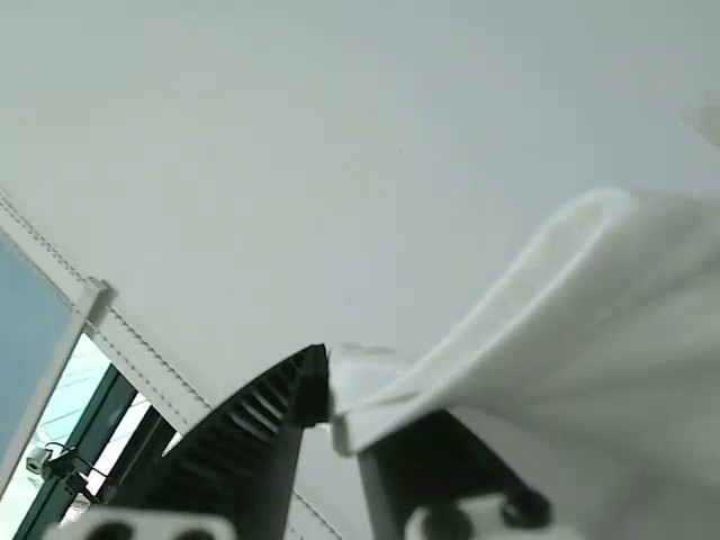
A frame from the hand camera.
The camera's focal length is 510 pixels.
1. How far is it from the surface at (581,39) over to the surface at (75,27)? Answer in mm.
My estimate is 670 millimeters.
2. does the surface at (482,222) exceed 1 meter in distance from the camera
No
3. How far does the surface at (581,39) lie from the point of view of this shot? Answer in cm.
50.5 centimeters or so.
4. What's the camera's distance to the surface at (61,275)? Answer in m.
Approximately 0.660 meters.
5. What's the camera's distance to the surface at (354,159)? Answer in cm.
56.0 centimeters.
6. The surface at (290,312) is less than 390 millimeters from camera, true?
No
